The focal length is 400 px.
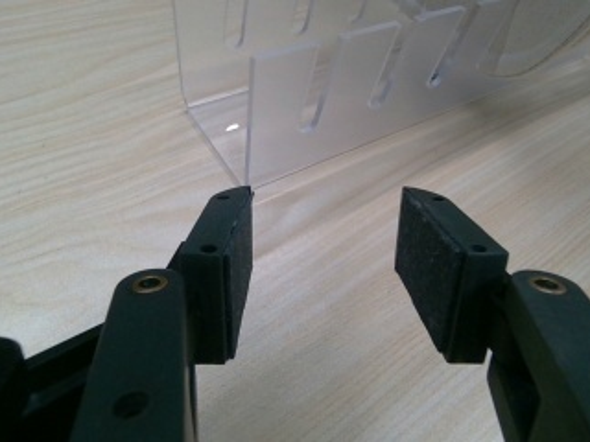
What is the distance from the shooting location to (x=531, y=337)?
0.204 feet

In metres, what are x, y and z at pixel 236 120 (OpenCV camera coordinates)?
(-0.032, -0.055, 0.221)

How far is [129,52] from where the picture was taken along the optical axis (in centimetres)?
24.3

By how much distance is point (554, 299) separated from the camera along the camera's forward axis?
67mm

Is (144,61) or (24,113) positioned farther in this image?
(144,61)

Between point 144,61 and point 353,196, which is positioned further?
point 144,61

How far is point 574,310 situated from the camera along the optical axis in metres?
0.06

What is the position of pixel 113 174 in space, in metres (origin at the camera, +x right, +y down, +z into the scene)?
(-0.086, -0.022, 0.190)

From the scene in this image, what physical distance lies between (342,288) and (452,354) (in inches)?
3.31

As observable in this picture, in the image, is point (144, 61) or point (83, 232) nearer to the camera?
point (83, 232)

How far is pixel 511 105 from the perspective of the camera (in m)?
0.26

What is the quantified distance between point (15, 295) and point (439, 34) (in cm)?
20.5

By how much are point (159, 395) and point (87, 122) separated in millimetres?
195

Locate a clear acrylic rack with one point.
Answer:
(316,102)

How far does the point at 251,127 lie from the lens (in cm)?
15.7

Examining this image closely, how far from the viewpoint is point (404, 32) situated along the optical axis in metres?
0.16

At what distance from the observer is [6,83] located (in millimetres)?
216
